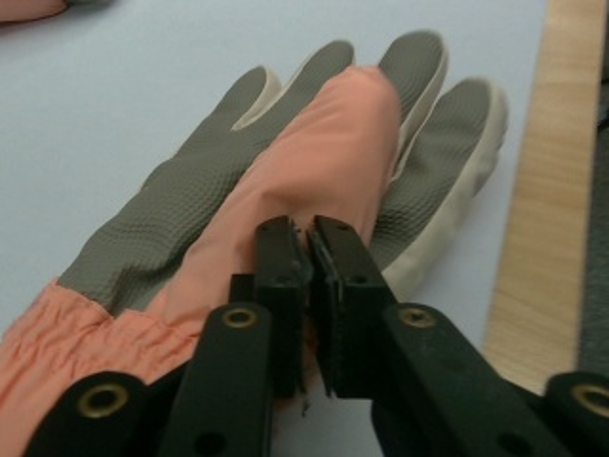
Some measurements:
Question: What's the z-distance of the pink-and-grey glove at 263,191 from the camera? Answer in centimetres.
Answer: 11.1 cm

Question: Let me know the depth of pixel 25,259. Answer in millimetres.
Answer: 161 mm

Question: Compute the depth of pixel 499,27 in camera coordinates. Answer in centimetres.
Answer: 24.5 cm

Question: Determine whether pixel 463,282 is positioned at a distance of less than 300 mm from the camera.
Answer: Yes

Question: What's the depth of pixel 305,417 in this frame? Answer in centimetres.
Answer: 13.5 cm

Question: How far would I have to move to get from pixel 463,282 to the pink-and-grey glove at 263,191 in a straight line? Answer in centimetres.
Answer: 9.5 cm

